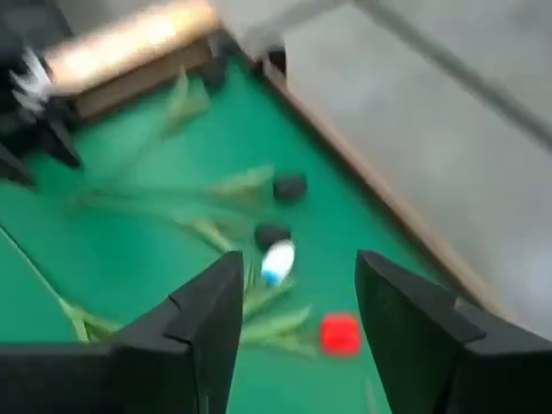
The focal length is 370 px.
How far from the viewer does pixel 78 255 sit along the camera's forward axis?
0.47 metres

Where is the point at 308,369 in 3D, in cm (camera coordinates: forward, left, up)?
(41.0, -3.5, -17.7)

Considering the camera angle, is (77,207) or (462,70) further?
(462,70)

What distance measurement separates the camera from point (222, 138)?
1.805 ft

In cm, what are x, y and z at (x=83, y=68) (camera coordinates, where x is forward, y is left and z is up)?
(59.5, 31.4, 22.6)

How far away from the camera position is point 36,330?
430 mm

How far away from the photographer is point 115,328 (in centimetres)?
43.0

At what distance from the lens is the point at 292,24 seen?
1858mm

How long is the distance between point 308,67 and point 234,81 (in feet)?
4.04

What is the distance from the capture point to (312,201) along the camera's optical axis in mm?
504

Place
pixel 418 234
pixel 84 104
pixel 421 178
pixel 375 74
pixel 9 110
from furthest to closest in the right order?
pixel 375 74
pixel 421 178
pixel 84 104
pixel 418 234
pixel 9 110

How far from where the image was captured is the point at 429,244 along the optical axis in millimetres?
462

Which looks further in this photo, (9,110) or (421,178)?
(421,178)

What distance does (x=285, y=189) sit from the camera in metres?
0.49

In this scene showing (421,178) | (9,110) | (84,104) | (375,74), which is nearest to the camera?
(9,110)

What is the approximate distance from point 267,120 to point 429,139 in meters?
1.20

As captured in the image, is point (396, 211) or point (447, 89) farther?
point (447, 89)

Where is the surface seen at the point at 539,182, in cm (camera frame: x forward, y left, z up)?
(147.5, -102.4, 9.6)

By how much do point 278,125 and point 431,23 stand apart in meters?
1.70

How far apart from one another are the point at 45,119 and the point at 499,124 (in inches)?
67.30

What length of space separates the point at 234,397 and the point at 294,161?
308mm

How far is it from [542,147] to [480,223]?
1.533 feet

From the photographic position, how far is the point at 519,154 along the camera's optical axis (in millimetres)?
1530
